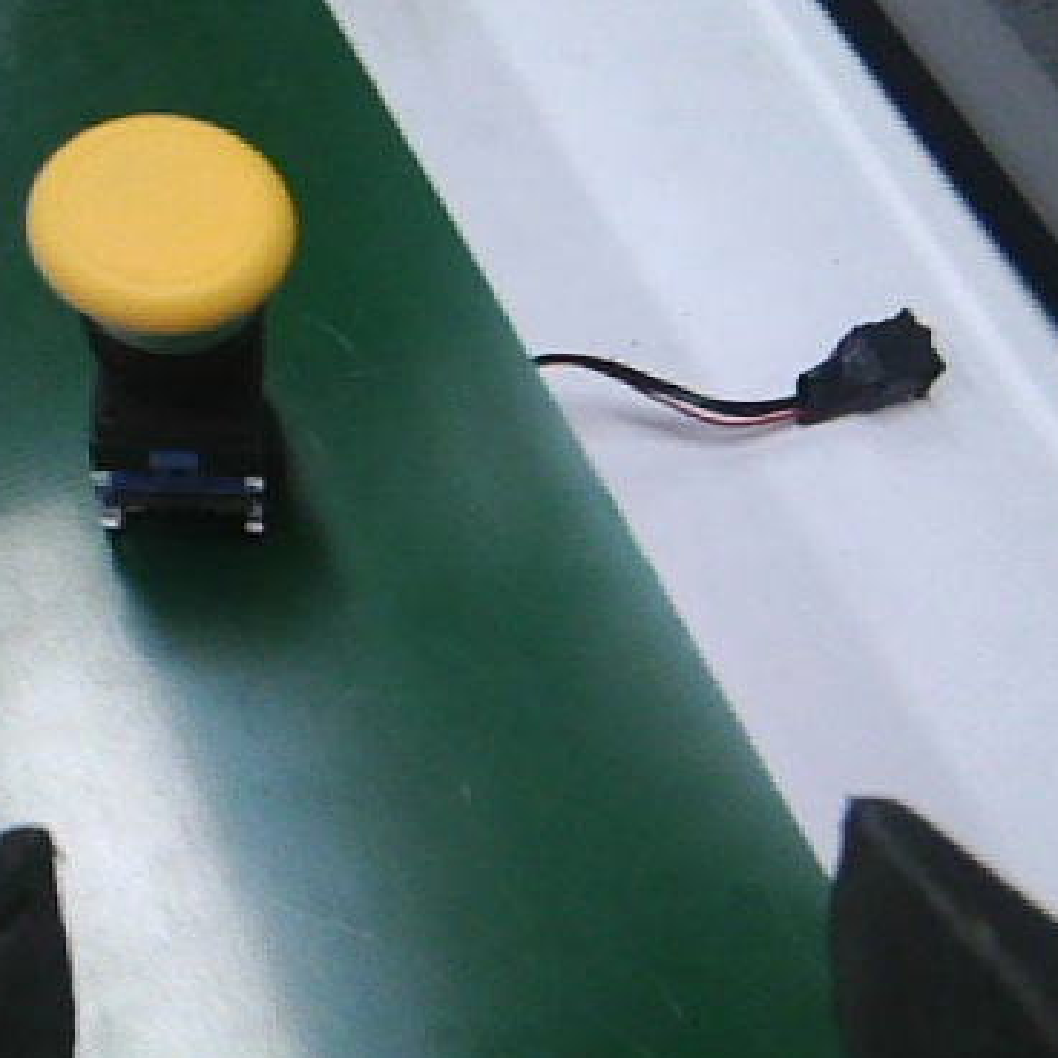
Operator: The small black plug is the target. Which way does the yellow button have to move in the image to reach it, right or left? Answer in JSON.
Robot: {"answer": "right"}
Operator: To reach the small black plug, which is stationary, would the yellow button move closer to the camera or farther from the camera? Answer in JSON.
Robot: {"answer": "farther"}
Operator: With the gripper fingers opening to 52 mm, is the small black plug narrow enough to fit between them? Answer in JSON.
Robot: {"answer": true}
